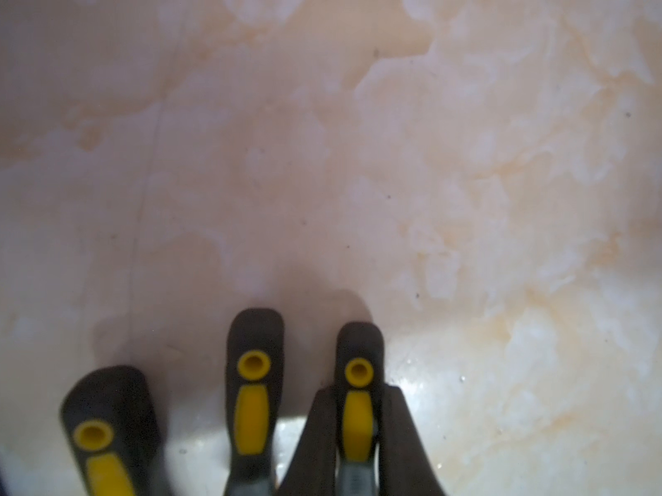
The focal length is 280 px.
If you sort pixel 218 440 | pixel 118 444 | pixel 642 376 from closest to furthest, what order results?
pixel 118 444 → pixel 218 440 → pixel 642 376

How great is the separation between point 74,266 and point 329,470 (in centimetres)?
8.4

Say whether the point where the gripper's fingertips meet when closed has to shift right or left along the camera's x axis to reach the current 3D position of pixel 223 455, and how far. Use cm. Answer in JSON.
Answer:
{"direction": "left", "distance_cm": 4.4}

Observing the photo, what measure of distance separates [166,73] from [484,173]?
9.9 cm

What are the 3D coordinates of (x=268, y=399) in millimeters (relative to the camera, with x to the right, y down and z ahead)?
(-17, 40, 81)

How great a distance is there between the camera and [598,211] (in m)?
0.100

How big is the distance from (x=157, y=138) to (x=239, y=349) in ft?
0.189

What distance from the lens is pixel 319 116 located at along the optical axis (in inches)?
3.26

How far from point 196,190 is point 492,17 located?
104 mm

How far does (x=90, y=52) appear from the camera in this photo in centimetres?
7.4

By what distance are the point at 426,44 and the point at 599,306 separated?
4.74 inches

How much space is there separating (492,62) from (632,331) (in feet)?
0.414

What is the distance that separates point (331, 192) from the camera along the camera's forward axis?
8.7 centimetres

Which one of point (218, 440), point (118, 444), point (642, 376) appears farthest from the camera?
point (642, 376)

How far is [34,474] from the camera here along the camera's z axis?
9.1 centimetres

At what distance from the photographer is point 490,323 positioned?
103mm

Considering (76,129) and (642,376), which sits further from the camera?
(642,376)

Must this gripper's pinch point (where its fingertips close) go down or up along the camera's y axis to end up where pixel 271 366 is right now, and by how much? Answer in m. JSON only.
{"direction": "up", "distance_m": 0.019}

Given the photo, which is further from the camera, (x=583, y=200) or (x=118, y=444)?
(x=583, y=200)

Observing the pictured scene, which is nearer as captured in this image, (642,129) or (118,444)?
(118,444)

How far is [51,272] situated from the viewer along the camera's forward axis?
0.269 feet

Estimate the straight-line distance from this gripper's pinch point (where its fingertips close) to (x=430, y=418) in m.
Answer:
0.035

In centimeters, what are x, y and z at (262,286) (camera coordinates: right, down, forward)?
(-2.1, 1.1, 9.0)

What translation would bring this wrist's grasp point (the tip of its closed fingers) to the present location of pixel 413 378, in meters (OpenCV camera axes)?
(0.022, -0.004, 0.007)

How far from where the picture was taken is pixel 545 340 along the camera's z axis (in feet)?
0.353

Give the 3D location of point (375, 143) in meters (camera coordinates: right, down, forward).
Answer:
(0.014, -0.031, 0.086)

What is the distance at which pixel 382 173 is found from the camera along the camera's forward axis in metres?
0.088
